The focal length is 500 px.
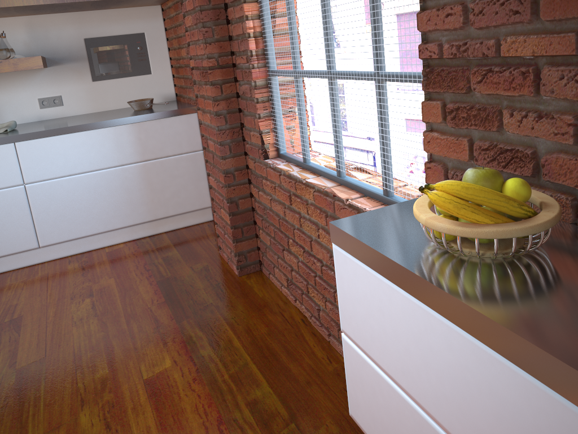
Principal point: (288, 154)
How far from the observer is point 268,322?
2.29 m

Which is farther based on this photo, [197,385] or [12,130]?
[12,130]

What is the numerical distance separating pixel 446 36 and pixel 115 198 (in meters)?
2.81

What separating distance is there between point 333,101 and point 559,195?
1005 millimetres

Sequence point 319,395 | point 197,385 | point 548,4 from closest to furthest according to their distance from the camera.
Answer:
point 548,4 → point 319,395 → point 197,385

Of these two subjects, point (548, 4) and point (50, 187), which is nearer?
point (548, 4)

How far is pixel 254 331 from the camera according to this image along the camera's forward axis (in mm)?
2221

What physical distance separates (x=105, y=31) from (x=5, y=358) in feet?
8.14

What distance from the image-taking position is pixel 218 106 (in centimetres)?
257

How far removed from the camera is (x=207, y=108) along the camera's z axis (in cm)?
268

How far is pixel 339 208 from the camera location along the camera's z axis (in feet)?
5.76

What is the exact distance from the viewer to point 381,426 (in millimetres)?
1007

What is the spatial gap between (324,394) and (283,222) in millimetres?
786

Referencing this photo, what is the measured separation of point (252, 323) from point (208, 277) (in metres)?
0.59

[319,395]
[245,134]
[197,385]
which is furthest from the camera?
[245,134]

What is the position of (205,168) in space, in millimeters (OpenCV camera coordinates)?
(-611, 100, 3619)

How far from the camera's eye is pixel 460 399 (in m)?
0.74

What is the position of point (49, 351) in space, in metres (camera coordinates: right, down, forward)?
(-1.09, 0.89, 2.26)

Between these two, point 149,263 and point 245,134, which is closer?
point 245,134

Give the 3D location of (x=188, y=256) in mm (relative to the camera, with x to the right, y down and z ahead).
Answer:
(-630, 643, 3121)

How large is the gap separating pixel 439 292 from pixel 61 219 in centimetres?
309

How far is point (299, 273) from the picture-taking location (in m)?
2.29

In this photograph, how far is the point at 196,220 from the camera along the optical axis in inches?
145
